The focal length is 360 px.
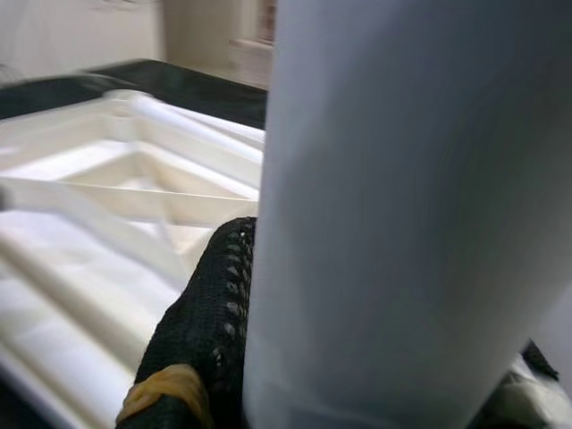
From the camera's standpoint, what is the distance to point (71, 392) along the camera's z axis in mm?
191

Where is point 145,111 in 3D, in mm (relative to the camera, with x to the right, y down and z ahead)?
(-191, -135, 488)

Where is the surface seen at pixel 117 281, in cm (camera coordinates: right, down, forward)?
(-13.0, 5.4, 27.8)

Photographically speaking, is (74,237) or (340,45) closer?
(340,45)

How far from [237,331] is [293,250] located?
0.02 metres

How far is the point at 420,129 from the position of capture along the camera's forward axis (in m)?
0.05

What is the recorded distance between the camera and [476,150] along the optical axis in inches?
1.89

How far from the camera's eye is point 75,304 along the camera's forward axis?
9.76 inches

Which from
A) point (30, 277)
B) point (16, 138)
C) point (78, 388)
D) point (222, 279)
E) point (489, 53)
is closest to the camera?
point (489, 53)

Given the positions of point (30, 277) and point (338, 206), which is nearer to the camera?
point (338, 206)

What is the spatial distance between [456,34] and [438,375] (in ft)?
0.18

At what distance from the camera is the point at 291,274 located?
62 mm

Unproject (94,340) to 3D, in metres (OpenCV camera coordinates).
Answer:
(-0.119, 0.079, 0.224)

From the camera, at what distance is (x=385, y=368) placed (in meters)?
0.06

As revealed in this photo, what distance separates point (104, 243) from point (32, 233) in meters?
0.06

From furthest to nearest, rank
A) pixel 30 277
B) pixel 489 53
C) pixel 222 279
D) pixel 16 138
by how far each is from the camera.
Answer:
pixel 16 138, pixel 30 277, pixel 222 279, pixel 489 53

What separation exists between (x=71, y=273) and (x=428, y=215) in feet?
0.96

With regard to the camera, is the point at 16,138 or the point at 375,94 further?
the point at 16,138

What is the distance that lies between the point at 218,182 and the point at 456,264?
37.9 centimetres

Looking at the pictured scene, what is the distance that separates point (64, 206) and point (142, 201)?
0.07 metres

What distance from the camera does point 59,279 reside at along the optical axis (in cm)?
26.5

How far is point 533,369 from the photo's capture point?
0.06 metres

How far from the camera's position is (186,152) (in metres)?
0.46
